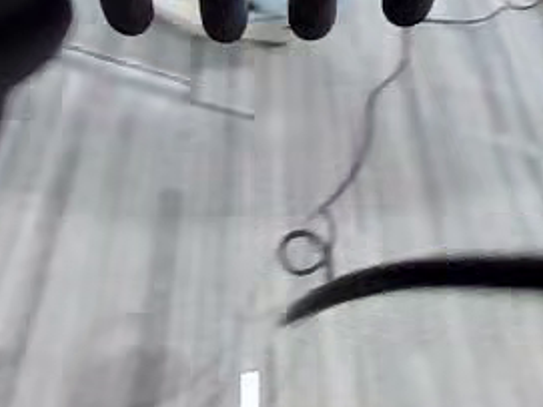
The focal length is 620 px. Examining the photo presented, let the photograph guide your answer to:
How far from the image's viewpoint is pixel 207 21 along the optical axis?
0.193 meters

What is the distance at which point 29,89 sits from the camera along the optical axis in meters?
0.699

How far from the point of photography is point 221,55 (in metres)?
0.849

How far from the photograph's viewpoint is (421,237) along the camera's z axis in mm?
786

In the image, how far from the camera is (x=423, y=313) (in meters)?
0.727

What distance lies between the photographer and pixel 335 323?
2.215 feet
